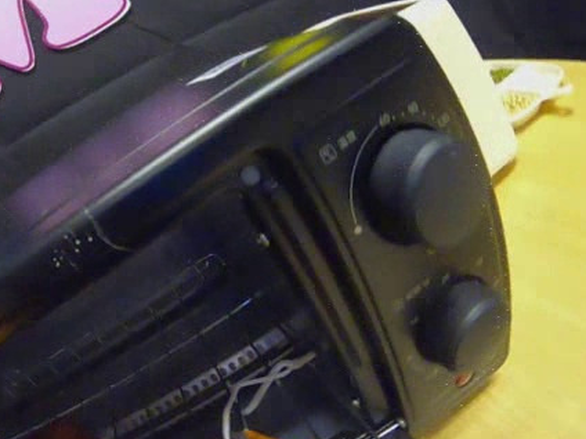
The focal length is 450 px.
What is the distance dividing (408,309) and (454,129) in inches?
2.53

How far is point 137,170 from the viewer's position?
0.310ft

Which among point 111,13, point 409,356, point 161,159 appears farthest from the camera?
point 111,13

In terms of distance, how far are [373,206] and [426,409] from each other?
0.11m

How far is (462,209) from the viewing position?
0.12 m

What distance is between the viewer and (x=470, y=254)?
0.15m

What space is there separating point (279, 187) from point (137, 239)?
1.47 inches

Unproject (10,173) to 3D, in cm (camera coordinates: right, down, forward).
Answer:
(-40.4, -8.8, 56.6)

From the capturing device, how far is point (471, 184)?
0.12 meters

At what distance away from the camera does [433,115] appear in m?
0.13

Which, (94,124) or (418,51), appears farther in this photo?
(94,124)

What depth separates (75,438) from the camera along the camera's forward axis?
6.38 inches

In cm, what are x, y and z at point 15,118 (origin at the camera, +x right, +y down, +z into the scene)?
(-39.0, -18.5, 56.1)

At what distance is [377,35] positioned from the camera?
11.3cm

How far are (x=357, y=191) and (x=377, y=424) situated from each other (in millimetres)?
115

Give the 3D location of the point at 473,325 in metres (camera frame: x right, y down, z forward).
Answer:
(0.065, 0.037, 0.143)

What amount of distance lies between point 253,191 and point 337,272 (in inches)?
1.45

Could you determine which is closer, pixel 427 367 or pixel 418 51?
pixel 418 51

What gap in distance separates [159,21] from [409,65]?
65.2cm

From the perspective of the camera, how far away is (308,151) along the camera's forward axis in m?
0.11

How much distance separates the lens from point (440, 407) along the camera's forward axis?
0.17 metres

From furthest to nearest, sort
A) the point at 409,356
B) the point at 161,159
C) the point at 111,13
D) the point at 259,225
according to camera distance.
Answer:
the point at 111,13
the point at 409,356
the point at 259,225
the point at 161,159

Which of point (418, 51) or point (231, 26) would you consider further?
point (231, 26)
